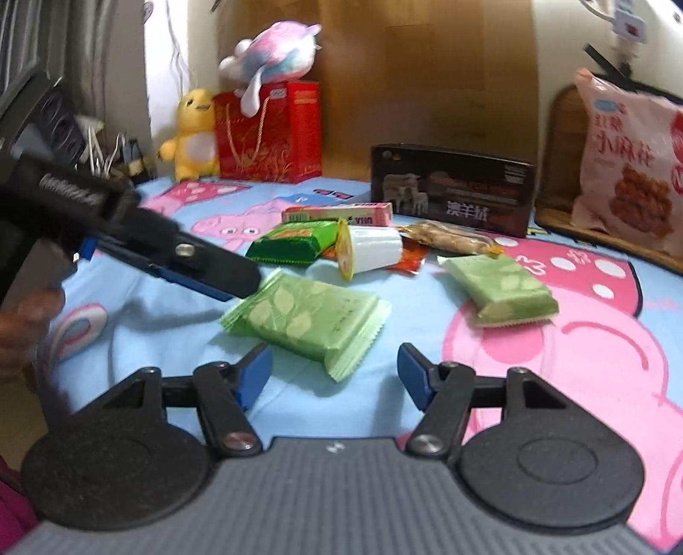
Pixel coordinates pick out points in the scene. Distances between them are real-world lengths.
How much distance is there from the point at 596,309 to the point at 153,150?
969mm

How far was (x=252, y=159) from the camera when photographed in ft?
1.918

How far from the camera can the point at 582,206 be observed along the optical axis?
0.345 m

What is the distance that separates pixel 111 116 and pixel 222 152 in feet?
2.085

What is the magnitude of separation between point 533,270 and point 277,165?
0.477m

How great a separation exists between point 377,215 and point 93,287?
0.294 m

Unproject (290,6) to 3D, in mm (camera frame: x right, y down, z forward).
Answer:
(-95, -577, 496)

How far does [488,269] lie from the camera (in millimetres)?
209

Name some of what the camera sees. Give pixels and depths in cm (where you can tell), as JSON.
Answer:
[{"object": "black box", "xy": [453, 194], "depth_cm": 34.0}, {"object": "yellow duck toy", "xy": [192, 137], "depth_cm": 59.4}, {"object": "yellow-lidded jelly cup", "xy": [369, 252], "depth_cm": 22.9}, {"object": "pink snack bag", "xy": [628, 171]}, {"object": "red gift bag", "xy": [269, 132], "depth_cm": 54.1}]

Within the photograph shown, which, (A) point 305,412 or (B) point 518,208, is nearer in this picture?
(A) point 305,412

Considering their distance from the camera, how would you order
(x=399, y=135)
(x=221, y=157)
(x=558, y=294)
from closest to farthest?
1. (x=558, y=294)
2. (x=399, y=135)
3. (x=221, y=157)

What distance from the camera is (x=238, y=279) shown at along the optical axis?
13.2cm

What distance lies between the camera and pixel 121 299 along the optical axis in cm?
23.3

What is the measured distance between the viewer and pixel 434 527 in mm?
35

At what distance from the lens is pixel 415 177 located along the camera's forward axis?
1.166ft

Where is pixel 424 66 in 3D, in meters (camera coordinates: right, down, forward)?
(0.150, -0.348, 0.433)

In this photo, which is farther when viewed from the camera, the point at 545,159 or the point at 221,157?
the point at 221,157

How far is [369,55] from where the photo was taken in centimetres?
47.7
